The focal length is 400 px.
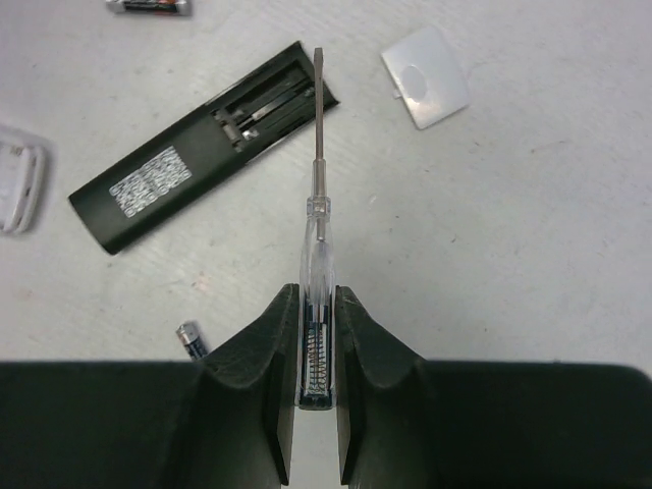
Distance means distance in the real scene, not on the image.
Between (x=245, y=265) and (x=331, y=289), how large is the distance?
10.8 cm

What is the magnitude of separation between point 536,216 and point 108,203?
24.1cm

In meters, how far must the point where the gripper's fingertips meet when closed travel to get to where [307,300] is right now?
0.018

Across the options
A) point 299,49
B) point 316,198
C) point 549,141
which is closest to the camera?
point 316,198

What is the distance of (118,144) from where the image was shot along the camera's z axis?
223 mm

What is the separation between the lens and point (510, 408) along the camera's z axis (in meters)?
0.032

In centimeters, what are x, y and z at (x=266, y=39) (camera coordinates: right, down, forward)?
(-3.2, -11.3, 22.1)

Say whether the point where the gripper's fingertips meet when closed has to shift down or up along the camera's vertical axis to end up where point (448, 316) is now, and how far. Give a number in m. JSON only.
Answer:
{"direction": "down", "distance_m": 0.025}

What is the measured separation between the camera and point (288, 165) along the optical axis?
8.96 inches

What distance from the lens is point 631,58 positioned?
228 millimetres

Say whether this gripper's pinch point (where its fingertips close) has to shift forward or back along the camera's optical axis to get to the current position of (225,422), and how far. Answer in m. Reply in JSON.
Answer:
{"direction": "back", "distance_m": 0.104}

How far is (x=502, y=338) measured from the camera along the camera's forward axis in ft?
0.793

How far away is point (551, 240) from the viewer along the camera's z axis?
0.237 meters

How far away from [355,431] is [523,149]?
219 millimetres

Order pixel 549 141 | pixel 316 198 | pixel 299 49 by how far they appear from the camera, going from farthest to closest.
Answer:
1. pixel 549 141
2. pixel 299 49
3. pixel 316 198

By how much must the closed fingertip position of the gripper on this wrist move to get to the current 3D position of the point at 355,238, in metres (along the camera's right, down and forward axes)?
(0.021, -0.021, 0.084)

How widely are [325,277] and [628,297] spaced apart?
0.705ft

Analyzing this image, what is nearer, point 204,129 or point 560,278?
point 204,129

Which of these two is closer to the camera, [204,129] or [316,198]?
[316,198]

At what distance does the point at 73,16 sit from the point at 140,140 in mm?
74

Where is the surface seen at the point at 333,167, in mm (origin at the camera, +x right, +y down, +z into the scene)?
(5, -43, 229)

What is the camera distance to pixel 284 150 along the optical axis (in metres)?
0.227

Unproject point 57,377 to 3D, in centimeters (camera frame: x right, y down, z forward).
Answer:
(-2.2, 1.1, 3.3)

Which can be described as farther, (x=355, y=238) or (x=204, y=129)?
(x=355, y=238)

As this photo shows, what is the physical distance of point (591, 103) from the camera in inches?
9.06

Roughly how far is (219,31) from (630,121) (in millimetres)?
241

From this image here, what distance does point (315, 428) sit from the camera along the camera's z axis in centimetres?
24.3
